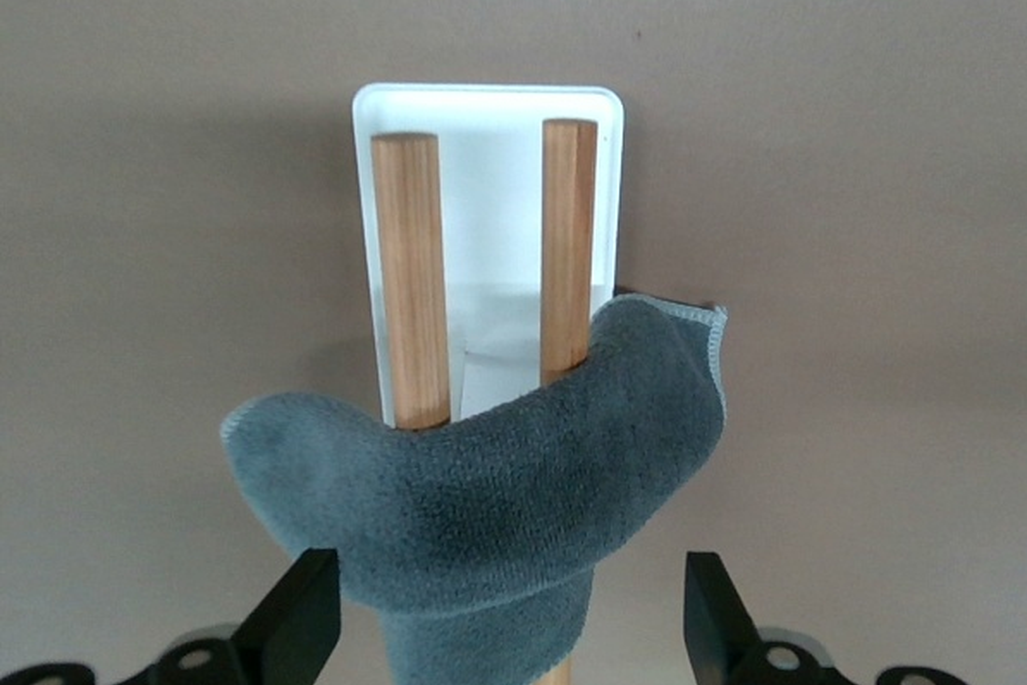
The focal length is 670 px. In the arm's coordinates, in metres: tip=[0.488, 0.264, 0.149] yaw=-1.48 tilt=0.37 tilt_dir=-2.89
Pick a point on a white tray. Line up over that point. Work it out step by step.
White tray: at (487, 126)
Where the gripper would land: (513, 527)
Gap right in the image ≈ -0.005 m
Gap up in the image ≈ 0.081 m
Image right, in the arm's axes = (cos(yaw), sin(yaw)) = (cos(-1.48), sin(-1.48)) = (0.091, -0.996)
Image up, in the arm's axes = (-sin(yaw), cos(yaw)) = (0.996, 0.091)
Move = gap right * image right + gap up * image up = -0.005 * (0.091, -0.996) + 0.081 * (0.996, 0.091) = (0.080, 0.012) m
Goal = tip + move = (0.488, 0.264) + (0.080, 0.012) = (0.568, 0.276) m
Distance to move = sqrt(0.080^2 + 0.012^2) = 0.081 m
Already lined up (within 0.02 m)? 0.081 >= 0.02, so no
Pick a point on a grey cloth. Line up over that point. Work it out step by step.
Grey cloth: at (468, 527)
Where the gripper would land: (513, 527)
Gap right in the image ≈ -0.012 m
Gap up in the image ≈ 0.003 m
Image right, in the arm's axes = (cos(yaw), sin(yaw)) = (cos(-1.48), sin(-1.48)) = (0.091, -0.996)
Image up, in the arm's axes = (-sin(yaw), cos(yaw)) = (0.996, 0.091)
Move = gap right * image right + gap up * image up = -0.012 * (0.091, -0.996) + 0.003 * (0.996, 0.091) = (0.002, 0.012) m
Goal = tip + move = (0.488, 0.264) + (0.002, 0.012) = (0.490, 0.276) m
Distance to move = sqrt(0.002^2 + 0.012^2) = 0.012 m
Already lined up (within 0.02 m)? 0.012 < 0.02, so yes
